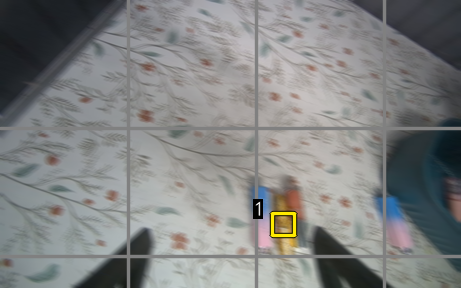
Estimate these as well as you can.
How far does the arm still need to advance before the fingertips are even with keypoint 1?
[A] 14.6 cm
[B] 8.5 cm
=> B
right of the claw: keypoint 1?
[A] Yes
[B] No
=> A
